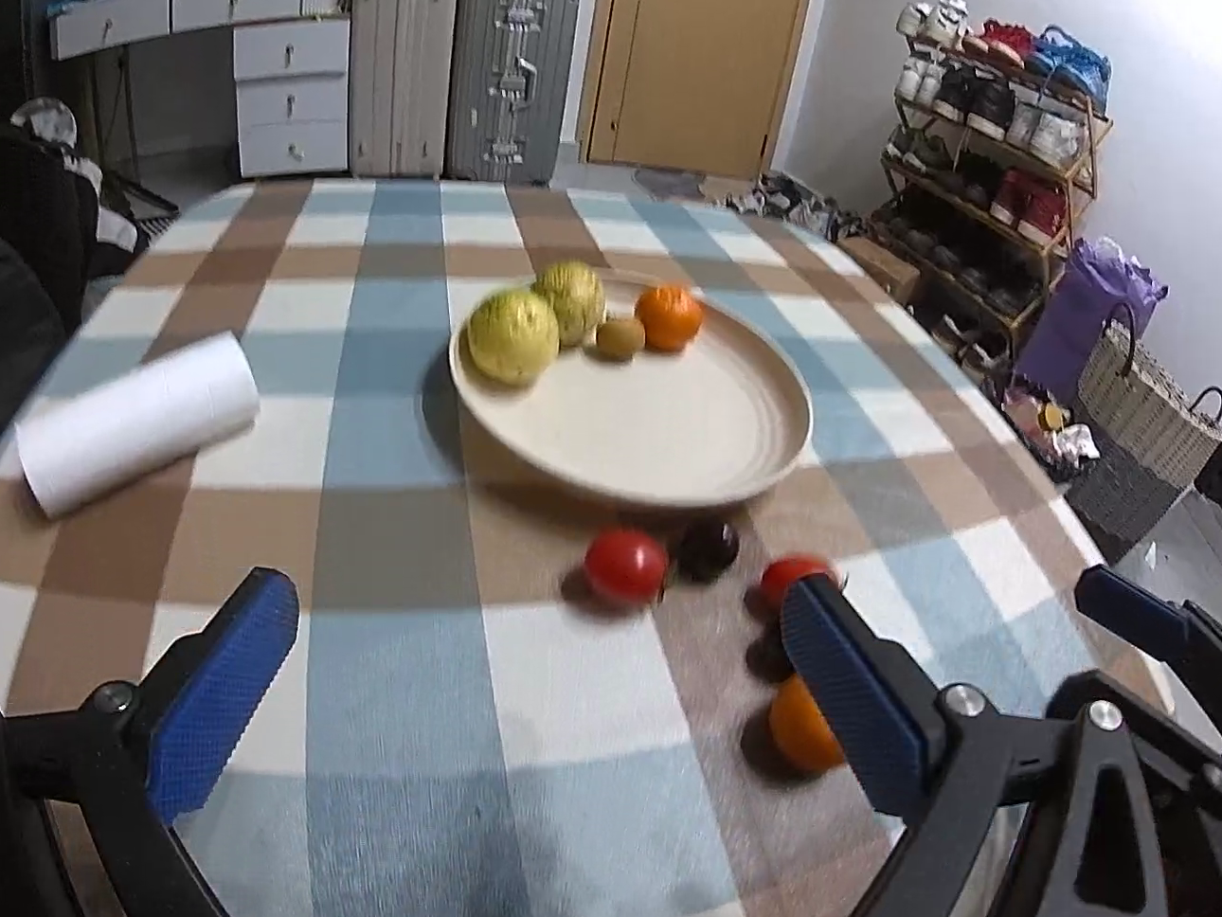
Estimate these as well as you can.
### Width across the red tomato near column 625, row 567, please.
0.036 m

### Report the point-to-point distance between the red tomato near column 625, row 567 and the white paper towel roll near column 193, row 396.
0.236 m

### Distance of the white paper towel roll from the lens?
0.274 m

